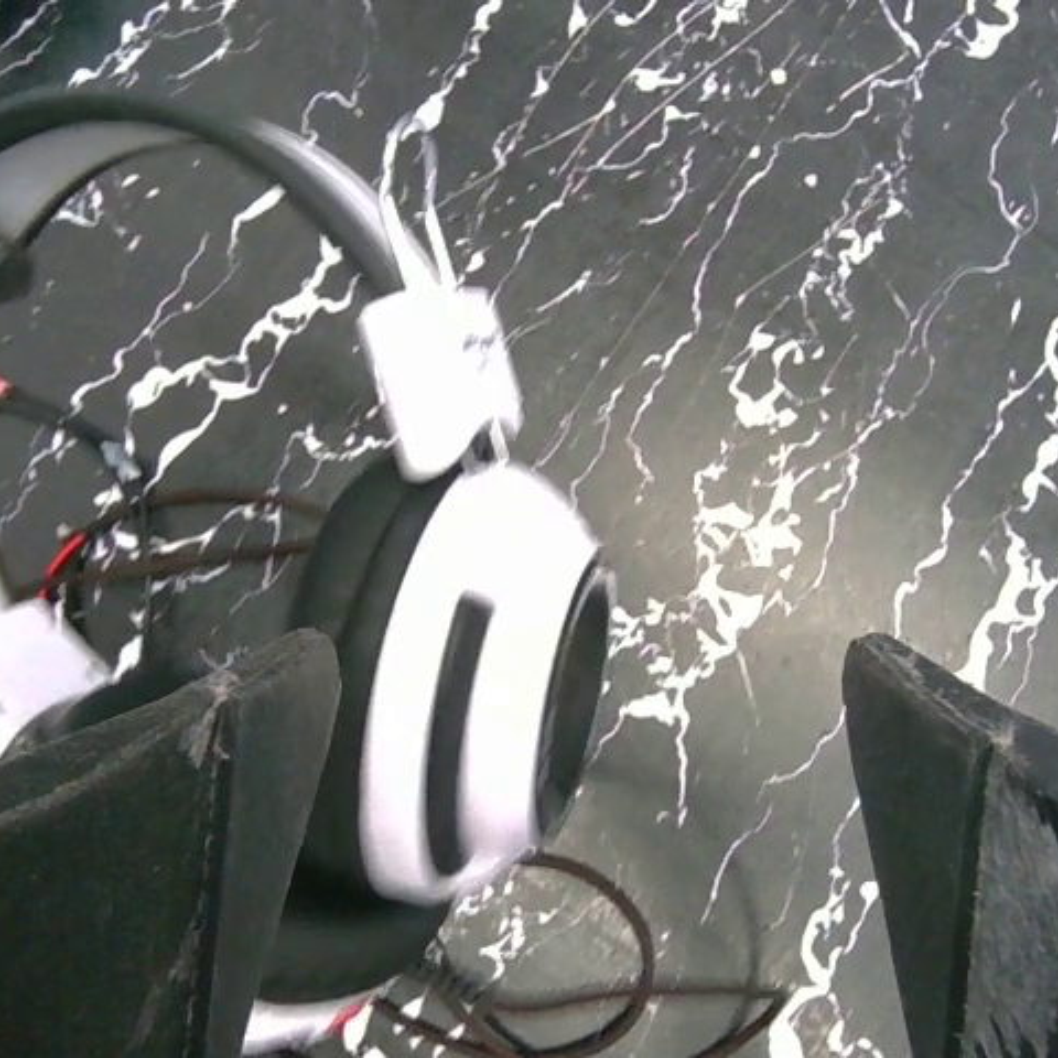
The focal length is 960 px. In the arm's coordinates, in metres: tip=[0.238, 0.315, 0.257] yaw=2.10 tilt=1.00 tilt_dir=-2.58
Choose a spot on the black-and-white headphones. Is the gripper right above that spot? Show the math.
Black-and-white headphones: at (455, 594)
Spot straight below the gripper: (633, 659)
Error right in the picture ≈ -0.026 m
Error up in the picture ≈ 0.012 m
Picture right, in the arm's axes = (cos(yaw), sin(yaw)) = (cos(2.10), sin(2.10)) = (-0.505, 0.863)
Picture up, in the arm's axes = (-sin(yaw), cos(yaw)) = (-0.863, -0.505)
Move = error right × picture right + error up × picture up = -0.026 × (-0.505, 0.863) + 0.012 × (-0.863, -0.505) = (0.003, -0.028) m
Goal = tip + move = (0.238, 0.315) + (0.003, -0.028) = (0.241, 0.287) m
Distance to move = √(0.003² + (-0.028)²) = 0.028 m
Lined up (within 0.02 m)? 0.028 ≥ 0.02, so no
